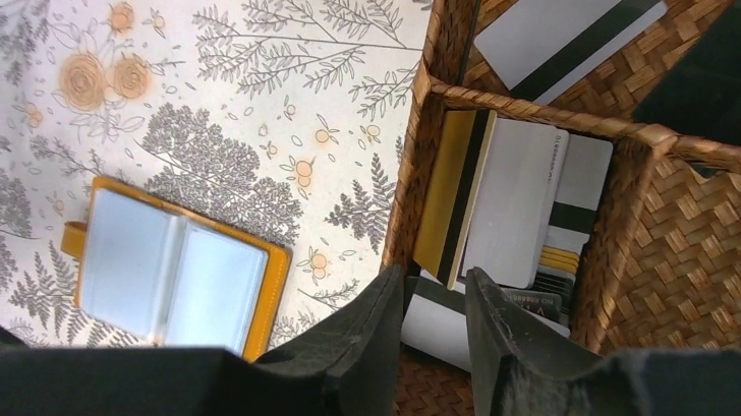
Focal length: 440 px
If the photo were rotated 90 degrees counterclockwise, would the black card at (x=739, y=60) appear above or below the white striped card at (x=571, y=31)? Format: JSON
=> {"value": "above"}
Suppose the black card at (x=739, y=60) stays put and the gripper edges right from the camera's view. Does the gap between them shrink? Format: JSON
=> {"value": "yes"}
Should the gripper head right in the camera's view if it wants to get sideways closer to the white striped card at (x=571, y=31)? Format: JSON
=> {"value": "yes"}
